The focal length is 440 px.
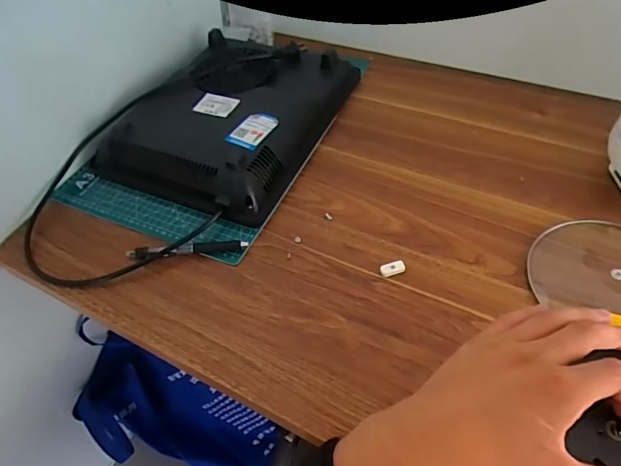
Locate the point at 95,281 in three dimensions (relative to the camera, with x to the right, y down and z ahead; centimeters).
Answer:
(-24.2, 5.5, 49.6)

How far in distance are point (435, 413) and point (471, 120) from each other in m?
0.50

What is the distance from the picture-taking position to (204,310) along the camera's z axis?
0.47 metres

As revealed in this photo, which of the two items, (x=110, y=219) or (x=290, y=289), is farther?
(x=110, y=219)

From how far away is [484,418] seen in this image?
23.0 centimetres

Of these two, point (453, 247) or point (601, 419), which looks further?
point (453, 247)

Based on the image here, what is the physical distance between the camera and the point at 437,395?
0.24 m

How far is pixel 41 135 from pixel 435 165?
59.3 cm

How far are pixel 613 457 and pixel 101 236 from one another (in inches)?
21.04

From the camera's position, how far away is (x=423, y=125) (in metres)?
0.63

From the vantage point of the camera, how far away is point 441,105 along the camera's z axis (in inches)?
26.40

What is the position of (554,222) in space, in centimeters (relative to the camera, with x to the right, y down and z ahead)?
(28.1, -1.2, 50.5)

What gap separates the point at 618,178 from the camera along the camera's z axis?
1.723ft

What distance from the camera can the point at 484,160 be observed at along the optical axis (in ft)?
1.89

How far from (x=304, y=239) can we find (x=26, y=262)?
12.98 inches

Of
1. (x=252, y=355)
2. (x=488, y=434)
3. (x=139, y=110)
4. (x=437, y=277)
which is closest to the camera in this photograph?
(x=488, y=434)

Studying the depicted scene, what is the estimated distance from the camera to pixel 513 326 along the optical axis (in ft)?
0.93

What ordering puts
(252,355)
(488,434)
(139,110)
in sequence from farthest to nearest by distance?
1. (139,110)
2. (252,355)
3. (488,434)

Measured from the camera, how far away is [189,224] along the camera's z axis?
0.54m

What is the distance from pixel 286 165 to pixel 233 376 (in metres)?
0.29

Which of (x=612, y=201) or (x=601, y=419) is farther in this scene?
(x=612, y=201)

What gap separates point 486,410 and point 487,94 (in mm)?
577

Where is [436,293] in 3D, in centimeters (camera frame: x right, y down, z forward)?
(13.2, 6.3, 46.1)
